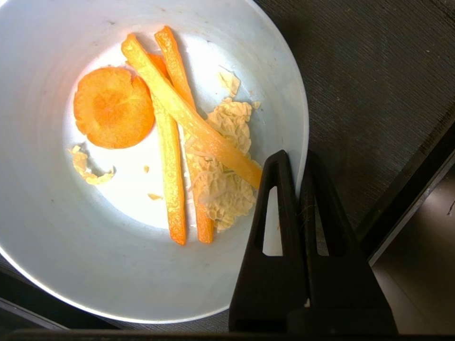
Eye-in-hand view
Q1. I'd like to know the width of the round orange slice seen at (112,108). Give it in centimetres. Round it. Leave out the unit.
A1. 4

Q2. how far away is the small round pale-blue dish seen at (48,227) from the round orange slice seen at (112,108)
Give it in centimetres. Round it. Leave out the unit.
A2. 6

